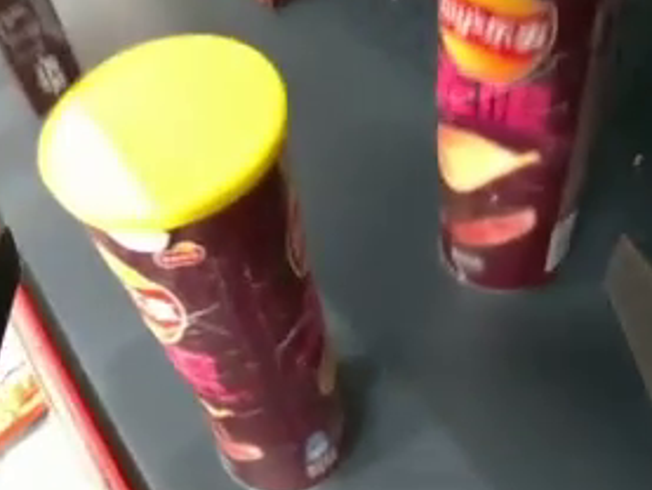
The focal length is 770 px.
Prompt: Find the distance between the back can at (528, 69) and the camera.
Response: roughly 28.9cm

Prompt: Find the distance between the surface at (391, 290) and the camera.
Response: roughly 42.7cm

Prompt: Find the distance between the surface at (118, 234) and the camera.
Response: roughly 19.7cm

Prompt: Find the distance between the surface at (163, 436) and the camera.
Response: roughly 38.8cm

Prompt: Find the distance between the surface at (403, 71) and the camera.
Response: roughly 54.5cm

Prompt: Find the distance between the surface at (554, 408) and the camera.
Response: roughly 37.2cm

